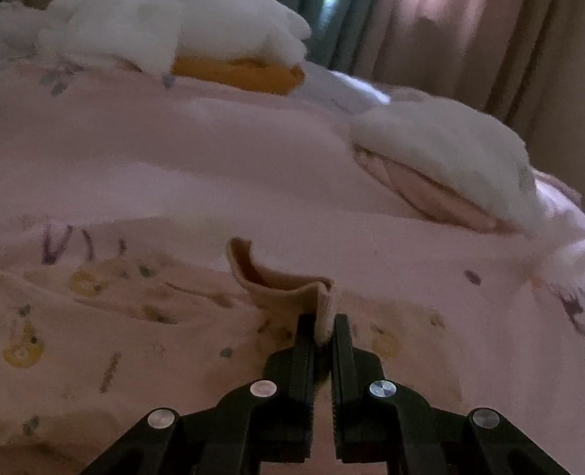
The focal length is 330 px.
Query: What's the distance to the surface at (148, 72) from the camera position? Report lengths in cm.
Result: 42.4 cm.
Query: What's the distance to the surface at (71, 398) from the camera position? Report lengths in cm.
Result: Its depth is about 13.7 cm.
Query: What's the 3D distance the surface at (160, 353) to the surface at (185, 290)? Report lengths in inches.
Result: I get 2.3 in.
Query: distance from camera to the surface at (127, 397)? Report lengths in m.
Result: I'd estimate 0.152 m.
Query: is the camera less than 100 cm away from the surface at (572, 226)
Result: Yes.
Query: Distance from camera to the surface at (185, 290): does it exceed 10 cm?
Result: Yes.
